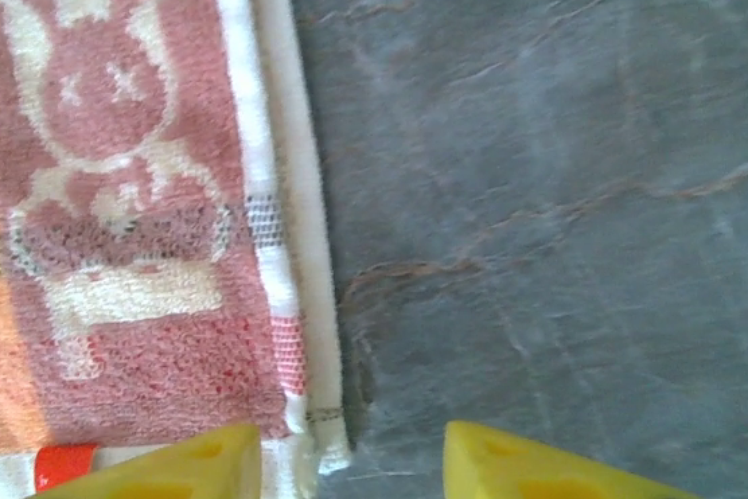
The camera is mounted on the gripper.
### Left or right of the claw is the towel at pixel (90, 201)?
Left

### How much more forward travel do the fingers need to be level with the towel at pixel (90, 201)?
~1.6 in

